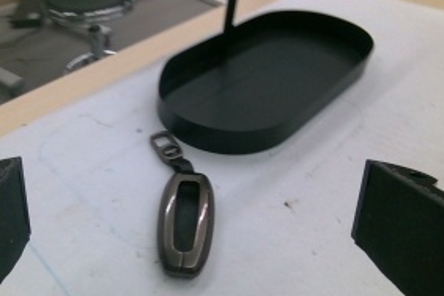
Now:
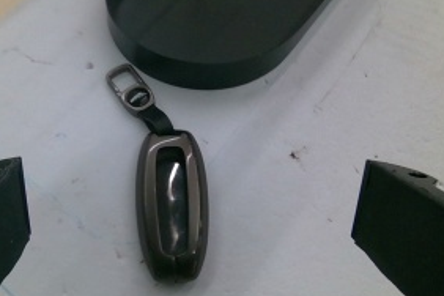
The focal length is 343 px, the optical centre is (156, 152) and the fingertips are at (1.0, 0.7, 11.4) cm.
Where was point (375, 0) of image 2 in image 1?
[359, 112]
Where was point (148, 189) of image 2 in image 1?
[169, 207]
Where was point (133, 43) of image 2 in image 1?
[174, 116]
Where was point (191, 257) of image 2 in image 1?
[195, 257]
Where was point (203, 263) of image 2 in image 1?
[204, 267]
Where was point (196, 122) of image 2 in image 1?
[211, 173]
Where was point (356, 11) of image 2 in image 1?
[344, 117]
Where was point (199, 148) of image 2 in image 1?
[211, 187]
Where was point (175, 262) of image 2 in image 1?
[182, 259]
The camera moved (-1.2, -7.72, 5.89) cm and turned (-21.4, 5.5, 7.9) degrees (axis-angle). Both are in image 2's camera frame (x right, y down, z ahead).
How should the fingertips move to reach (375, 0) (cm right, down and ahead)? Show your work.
Same point in image 1: (359, 112)
Lens distortion: small
Corrected for the turn = (359, 112) rotated by (21.4, -5.5, -7.9) degrees = (324, -54)
Shift in y = -54 - 0 = -54 px
Pixels from centre = -54 - 152 = -206 px
Depth = (focal length * move down - pixels from centre * move ahead) / shift = (343 * (-7.72) - (-206) * 5.89) / (-54) = (-2647.96 - (-1213.34)) / (-54) = -1434.62 / (-54) = 26.6 cm
Right of the camera ≈ 17.2 cm
Down from the camera ≈ -12.0 cm
From the fingertips = (right, down, depth) - fingertips = (17.2, -12.0, 26.6) - (1.0, 0.7, 11.4) = (16.2, -12.7, 15.2) cm
If I closed now, would that point be between the fingertips? no
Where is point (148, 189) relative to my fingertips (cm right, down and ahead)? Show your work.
Same point in image 1: (169, 207)
Lens distortion: small
Corrected for the turn = (169, 207) rotated by (21.4, -5.5, -7.9) degrees = (134, 78)
Shift in y = 78 - 189 = -111 px
Pixels from centre = 78 - 152 = -74 px
Depth = (focal length * move down - pixels from centre * move ahead) / shift = (343 * (-7.72) - (-74) * 5.89) / (-111) = (-2647.96 - (-435.86)) / (-111) = -2212.1 / (-111) = 19.9 cm
Right of the camera = (x - centre x) * depth / focal length = (148 - 156) * 19.9 / 343 = -0.5 cm
Down from the camera = (y - centre y) * depth / focal length = (189 - 152) * 19.9 / 343 = 2.1 cm
From the fingertips = (right, down, depth) - fingertips = (-0.5, 2.1, 19.9) - (1.0, 0.7, 11.4) = (-1.5, 1.4, 8.5) cm
If I closed now, would that point be between the fingertips? no
